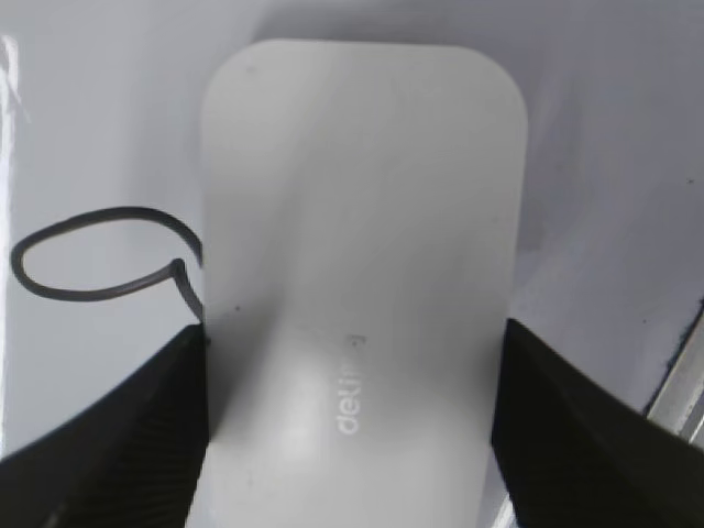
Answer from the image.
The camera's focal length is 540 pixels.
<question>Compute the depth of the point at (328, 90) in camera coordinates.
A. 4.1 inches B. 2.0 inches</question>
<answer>A. 4.1 inches</answer>
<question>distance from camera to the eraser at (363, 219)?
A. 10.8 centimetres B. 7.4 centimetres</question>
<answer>A. 10.8 centimetres</answer>
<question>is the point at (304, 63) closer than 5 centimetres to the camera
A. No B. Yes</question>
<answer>A. No</answer>
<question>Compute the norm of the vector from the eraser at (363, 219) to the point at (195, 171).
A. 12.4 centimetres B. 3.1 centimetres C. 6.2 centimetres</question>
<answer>C. 6.2 centimetres</answer>
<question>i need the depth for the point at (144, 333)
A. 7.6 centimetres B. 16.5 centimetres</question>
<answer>B. 16.5 centimetres</answer>
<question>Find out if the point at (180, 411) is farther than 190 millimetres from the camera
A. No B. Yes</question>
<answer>A. No</answer>
